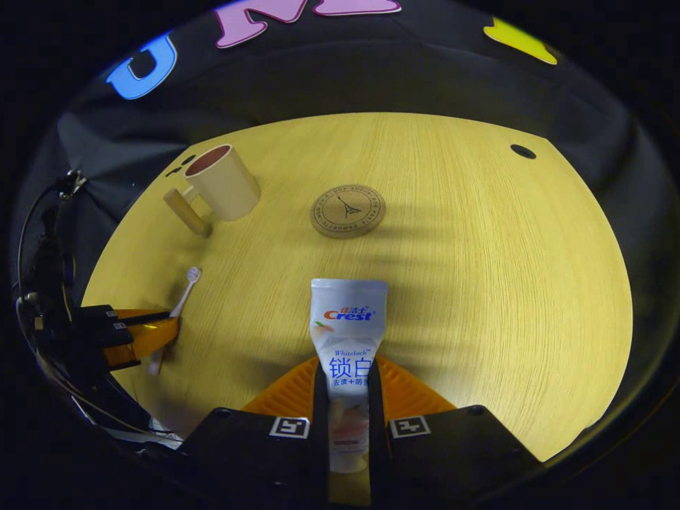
What's the distance to the white toothbrush from the camera position?
[A] 27 cm
[B] 39 cm
Answer: [A] 27 cm
How far back from the lens is the white toothpaste tube?
[A] 14 cm
[B] 9 cm
Answer: [A] 14 cm
From this photo, how wide is the round coaster?
[A] 10 cm
[B] 14 cm
[C] 22 cm
[D] 6 cm
Answer: [A] 10 cm
What is the distance between the round coaster at [348, 207] and the white toothbrush at [194, 271], measured point to point?
[A] 83 cm
[B] 24 cm
[C] 155 cm
[D] 45 cm
Answer: [B] 24 cm
Based on this photo, what's the distance between the white toothpaste tube at [348, 299] and the beige cup at [217, 174]?
[A] 37 cm
[B] 25 cm
Answer: [B] 25 cm
